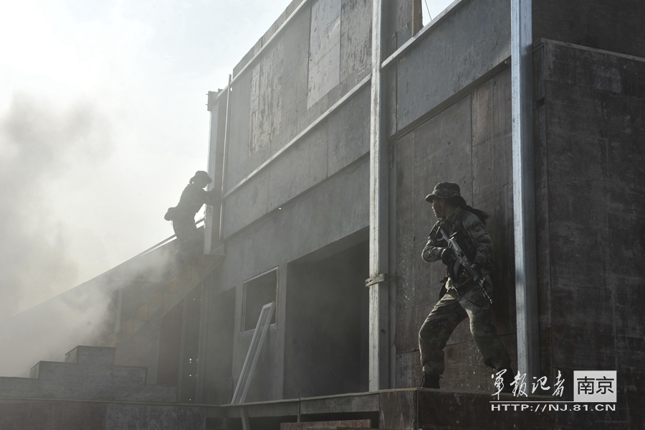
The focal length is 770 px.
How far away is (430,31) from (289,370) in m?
5.92

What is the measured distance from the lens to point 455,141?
8.66 metres

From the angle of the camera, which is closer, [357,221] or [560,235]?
[560,235]

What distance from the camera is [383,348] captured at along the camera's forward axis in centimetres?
948

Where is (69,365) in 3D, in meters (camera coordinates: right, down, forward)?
(-4.06, 2.41, 12.32)

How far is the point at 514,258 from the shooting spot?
24.2 ft

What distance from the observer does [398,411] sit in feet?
19.9

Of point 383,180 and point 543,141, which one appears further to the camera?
point 383,180

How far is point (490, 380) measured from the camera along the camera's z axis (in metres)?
7.38

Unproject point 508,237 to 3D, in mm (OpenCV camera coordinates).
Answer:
(1814, 224, 7492)

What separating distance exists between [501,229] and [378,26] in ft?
14.1

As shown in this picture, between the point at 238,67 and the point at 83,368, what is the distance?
7.51 m

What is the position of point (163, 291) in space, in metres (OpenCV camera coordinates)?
(-3.15, 1.52, 15.23)

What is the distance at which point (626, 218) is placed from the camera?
7266 mm

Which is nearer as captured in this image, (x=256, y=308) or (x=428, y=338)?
(x=428, y=338)

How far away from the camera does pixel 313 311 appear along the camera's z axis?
12867mm

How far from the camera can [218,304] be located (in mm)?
16359

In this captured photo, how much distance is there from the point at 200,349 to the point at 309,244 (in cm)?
526

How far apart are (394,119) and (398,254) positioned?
5.88ft

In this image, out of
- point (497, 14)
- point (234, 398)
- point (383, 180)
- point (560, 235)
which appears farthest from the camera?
point (234, 398)

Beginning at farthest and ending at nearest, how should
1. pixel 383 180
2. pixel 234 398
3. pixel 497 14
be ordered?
pixel 234 398 > pixel 383 180 > pixel 497 14

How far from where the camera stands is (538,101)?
7438mm

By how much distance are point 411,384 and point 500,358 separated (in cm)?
229
